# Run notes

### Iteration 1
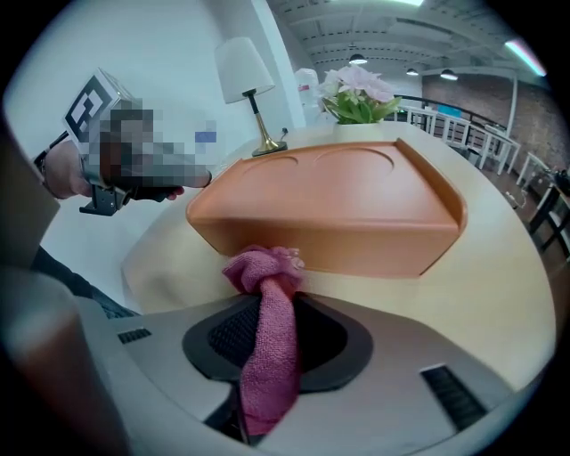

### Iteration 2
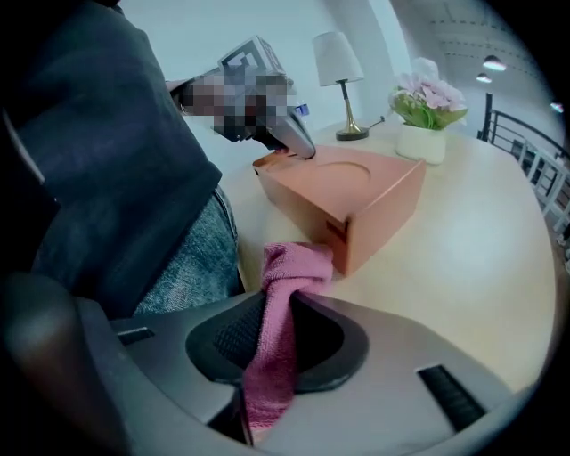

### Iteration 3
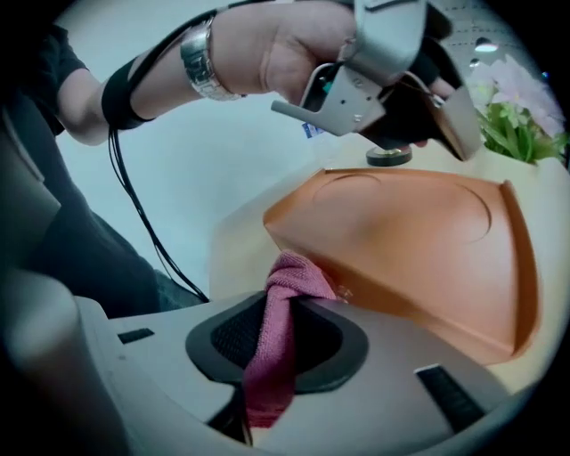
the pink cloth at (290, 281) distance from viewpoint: 10 cm
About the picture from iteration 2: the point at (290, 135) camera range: 17 cm
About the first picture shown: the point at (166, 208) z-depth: 41 cm
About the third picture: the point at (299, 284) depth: 10 cm
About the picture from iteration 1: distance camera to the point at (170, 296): 15 cm
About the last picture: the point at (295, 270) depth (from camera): 10 cm
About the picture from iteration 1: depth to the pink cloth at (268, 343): 8 cm
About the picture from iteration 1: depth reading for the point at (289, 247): 11 cm
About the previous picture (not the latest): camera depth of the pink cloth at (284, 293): 10 cm
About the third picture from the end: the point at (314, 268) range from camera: 13 cm
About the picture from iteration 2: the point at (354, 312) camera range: 6 cm
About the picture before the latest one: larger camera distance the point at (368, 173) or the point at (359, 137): The point at (359, 137)
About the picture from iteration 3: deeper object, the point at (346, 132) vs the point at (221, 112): The point at (221, 112)
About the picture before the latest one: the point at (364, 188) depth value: 11 cm
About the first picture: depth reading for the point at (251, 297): 9 cm
